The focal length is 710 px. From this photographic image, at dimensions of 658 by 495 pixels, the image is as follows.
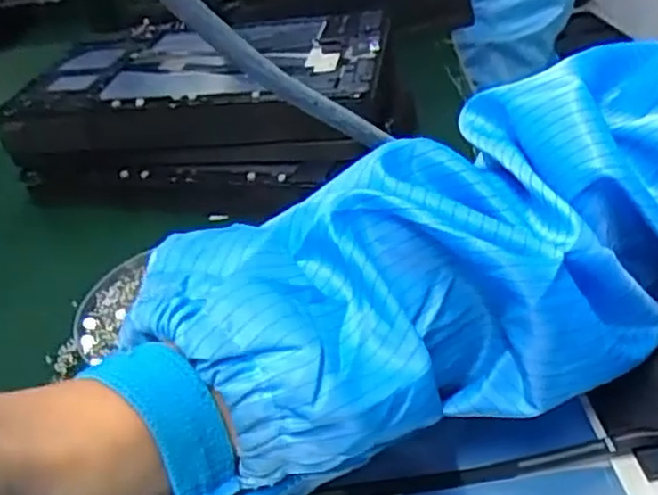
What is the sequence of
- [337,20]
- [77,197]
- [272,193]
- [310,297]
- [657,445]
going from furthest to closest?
[337,20] → [77,197] → [272,193] → [657,445] → [310,297]

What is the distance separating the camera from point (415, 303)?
229 millimetres

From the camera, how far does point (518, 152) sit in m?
0.26

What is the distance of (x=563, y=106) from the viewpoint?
251mm

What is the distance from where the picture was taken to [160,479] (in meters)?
0.17

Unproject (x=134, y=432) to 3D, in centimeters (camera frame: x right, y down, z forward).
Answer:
(-4.6, 4.3, 17.0)

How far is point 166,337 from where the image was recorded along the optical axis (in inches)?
7.44

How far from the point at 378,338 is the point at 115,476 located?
8.1 cm

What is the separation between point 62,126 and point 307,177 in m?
0.16

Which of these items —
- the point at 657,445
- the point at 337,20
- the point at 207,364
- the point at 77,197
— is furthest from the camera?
the point at 337,20

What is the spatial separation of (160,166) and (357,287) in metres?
0.29

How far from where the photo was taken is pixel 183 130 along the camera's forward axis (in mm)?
453

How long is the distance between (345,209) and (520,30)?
39.95 inches

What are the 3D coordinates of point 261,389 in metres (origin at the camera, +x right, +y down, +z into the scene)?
(-0.017, 0.036, 0.180)

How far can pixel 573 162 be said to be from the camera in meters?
0.24

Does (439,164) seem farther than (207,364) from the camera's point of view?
Yes

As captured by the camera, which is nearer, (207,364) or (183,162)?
(207,364)

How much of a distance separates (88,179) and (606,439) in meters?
0.37

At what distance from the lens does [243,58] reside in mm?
227

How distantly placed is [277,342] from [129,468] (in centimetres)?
4.6

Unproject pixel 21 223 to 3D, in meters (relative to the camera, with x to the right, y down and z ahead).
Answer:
(-0.214, -0.016, 0.513)

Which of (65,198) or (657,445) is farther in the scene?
(65,198)

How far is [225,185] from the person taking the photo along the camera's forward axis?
44.9 centimetres
